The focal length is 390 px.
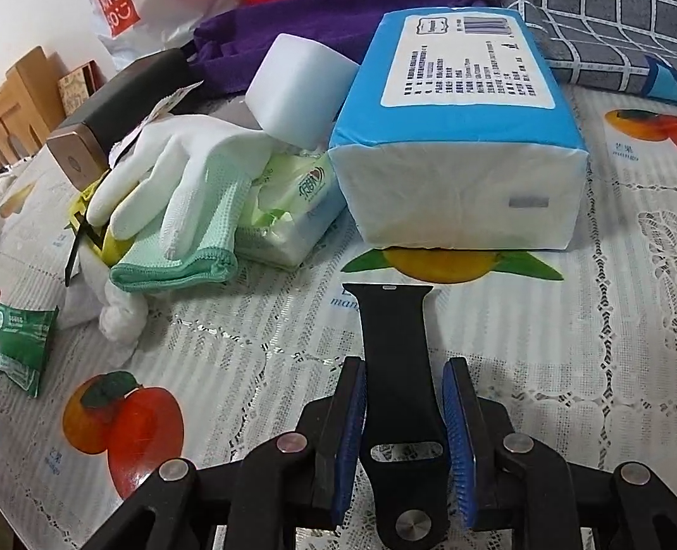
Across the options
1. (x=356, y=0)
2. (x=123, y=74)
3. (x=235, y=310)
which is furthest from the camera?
(x=356, y=0)

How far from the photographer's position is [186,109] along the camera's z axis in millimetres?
301

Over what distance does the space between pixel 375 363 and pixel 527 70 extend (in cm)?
13.0

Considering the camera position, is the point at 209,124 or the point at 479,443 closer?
the point at 479,443

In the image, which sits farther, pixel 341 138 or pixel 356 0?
pixel 356 0

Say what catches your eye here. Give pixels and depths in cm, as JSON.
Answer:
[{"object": "white glove", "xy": [176, 169], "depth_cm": 16.4}, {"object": "black watch strap", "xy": [397, 346], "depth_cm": 13.0}, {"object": "wipes packet", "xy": [296, 213], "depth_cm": 15.6}, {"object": "white sponge block", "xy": [302, 90], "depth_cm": 16.7}, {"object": "blue tissue pack", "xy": [460, 143], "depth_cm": 11.3}, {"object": "mint cloth", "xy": [188, 245], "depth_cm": 14.9}]

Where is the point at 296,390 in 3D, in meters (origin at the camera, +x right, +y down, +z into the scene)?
(-0.016, 0.041, 0.136)

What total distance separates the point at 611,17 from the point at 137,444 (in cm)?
47.5

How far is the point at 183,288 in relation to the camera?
0.584 feet

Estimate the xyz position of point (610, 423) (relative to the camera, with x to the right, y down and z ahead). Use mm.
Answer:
(86, 50, 97)

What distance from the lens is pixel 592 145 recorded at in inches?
6.81

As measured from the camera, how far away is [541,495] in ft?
0.182

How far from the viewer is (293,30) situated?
392 mm

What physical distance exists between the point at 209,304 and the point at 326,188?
7.3 cm

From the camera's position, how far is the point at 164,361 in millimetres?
158

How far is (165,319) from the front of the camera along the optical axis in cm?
17.1

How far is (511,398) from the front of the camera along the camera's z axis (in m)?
0.113

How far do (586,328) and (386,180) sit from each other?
9.0 centimetres
